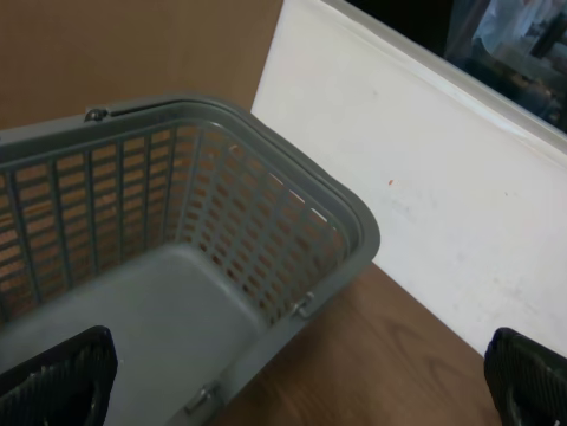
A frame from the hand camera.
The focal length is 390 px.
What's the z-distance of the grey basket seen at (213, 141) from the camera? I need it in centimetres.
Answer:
52.1 centimetres
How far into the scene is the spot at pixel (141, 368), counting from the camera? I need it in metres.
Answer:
0.480 metres
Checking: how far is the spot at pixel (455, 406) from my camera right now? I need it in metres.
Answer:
0.603 metres
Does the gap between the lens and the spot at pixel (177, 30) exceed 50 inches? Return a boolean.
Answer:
false
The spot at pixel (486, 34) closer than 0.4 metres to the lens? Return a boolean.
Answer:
false
